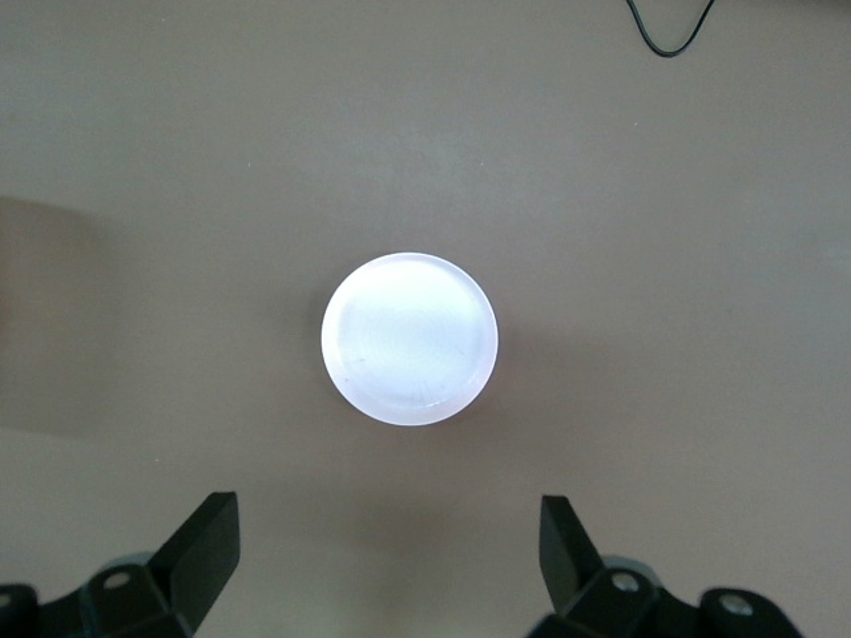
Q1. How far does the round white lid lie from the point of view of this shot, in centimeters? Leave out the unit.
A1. 55.4

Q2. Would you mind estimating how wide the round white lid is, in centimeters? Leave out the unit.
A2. 18.4

